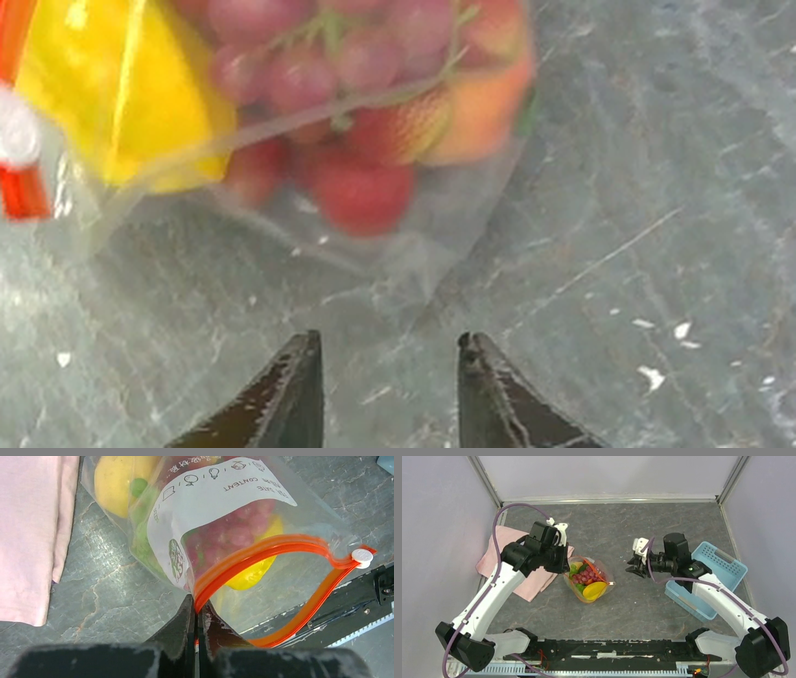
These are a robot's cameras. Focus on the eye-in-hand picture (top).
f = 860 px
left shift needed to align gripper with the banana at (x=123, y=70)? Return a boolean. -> True
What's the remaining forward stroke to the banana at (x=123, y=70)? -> 4.0 inches
